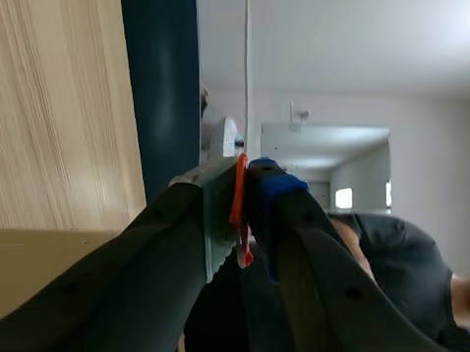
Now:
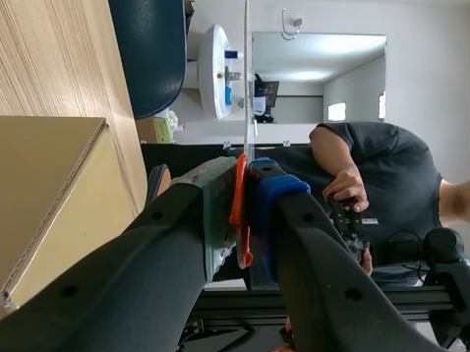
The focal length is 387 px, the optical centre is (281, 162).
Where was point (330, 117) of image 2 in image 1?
[338, 203]
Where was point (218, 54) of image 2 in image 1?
[229, 143]
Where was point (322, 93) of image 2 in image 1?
[328, 180]
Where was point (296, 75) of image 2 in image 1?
[303, 162]
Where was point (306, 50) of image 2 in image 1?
[312, 139]
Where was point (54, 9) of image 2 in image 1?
[88, 115]
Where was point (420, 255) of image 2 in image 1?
out of view
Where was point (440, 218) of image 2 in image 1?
[454, 317]
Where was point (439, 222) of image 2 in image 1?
[453, 322]
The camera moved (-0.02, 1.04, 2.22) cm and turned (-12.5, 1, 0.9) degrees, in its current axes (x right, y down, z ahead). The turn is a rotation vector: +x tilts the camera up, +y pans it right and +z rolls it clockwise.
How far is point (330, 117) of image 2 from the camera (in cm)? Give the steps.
In image 1: (338, 203)
Lens distortion: small
Corrected for the turn = (338, 203) rotated by (12.5, -1, -0.9) degrees = (331, 117)
Disparity in x = 331 - 330 = 1 px, too small to triangulate
Depth by eye ~ 287.8 cm
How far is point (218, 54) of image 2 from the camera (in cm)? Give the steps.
In image 1: (229, 143)
Lens distortion: small
Corrected for the turn = (229, 143) rotated by (12.5, -1, -0.9) degrees = (219, 57)
Disparity in y = 57 - 54 = 3 px, too small to triangulate
Depth by eye ~ 230.4 cm
